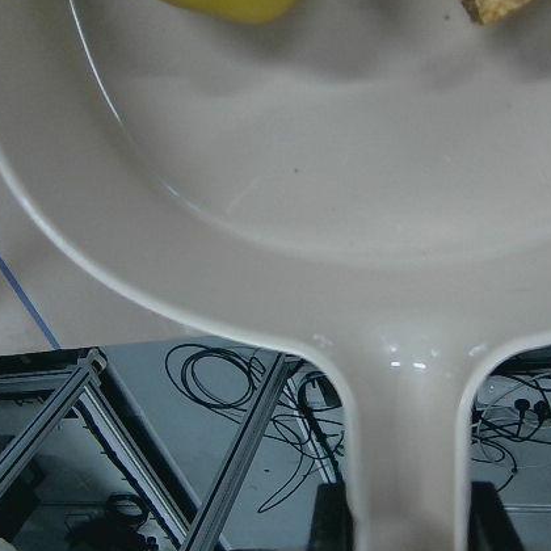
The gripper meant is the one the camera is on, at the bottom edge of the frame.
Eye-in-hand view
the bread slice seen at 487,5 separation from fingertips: 142 mm
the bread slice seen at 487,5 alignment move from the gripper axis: right by 23 mm, then up by 139 mm
